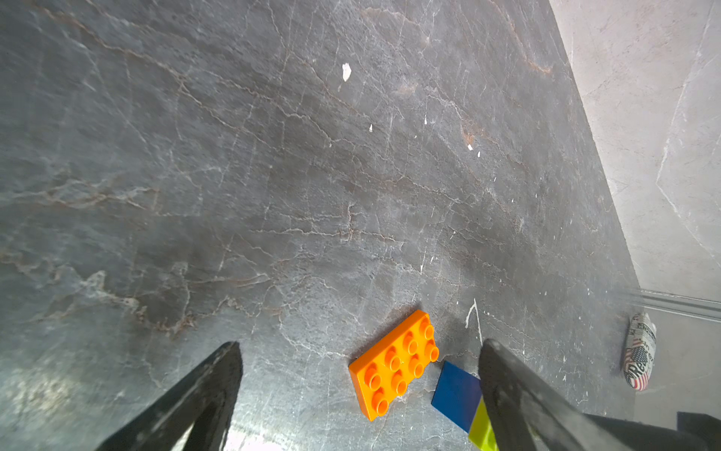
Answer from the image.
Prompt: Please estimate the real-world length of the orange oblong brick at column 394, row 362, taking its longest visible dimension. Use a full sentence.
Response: The maximum extent of the orange oblong brick at column 394, row 362 is roughly 6.1 centimetres.

